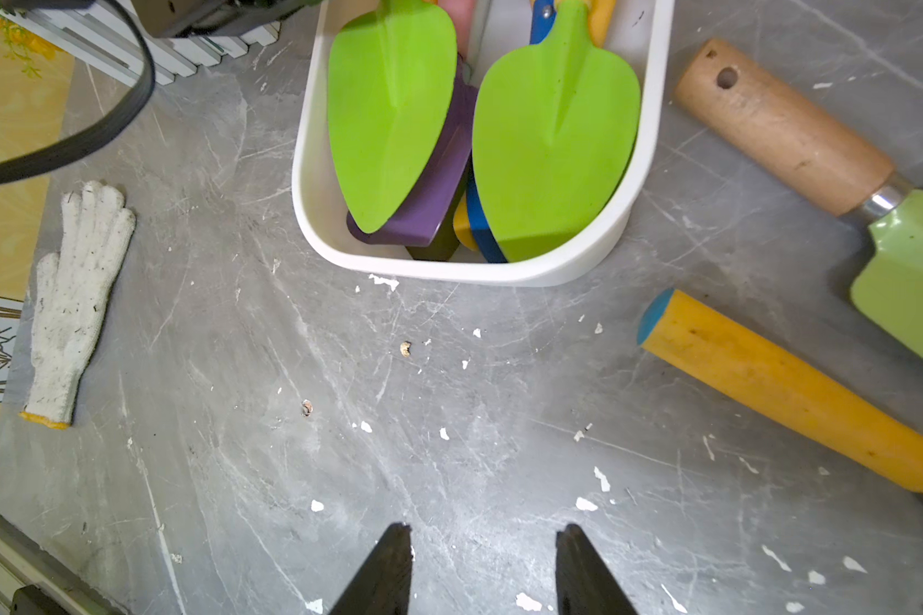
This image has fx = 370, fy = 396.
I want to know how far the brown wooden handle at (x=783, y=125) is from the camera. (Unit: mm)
Approximately 137 mm.
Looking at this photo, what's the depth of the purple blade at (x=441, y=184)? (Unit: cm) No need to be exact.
18 cm from the camera.
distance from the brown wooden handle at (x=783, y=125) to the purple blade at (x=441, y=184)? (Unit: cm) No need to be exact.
Roughly 14 cm.
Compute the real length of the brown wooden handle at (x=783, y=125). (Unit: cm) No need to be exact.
Estimated 9 cm.
